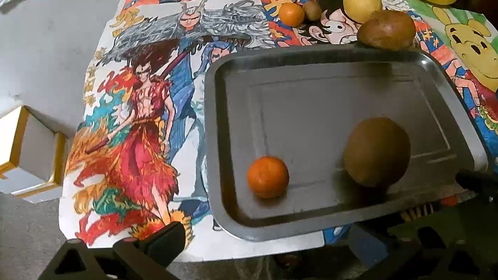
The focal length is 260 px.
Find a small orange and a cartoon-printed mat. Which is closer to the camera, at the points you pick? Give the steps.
Small orange: pixel (267, 177), depth ≈ 19.8 cm
Cartoon-printed mat: pixel (143, 115), depth ≈ 25.9 cm
Compare the depths: 19.8 < 25.9
Closer to the camera: small orange
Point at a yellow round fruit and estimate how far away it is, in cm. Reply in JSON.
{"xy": [362, 3], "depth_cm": 27.8}
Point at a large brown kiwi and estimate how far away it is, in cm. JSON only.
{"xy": [376, 151], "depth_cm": 18.5}
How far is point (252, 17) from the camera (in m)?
0.318
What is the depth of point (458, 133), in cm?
24.2
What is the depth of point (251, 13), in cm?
32.2
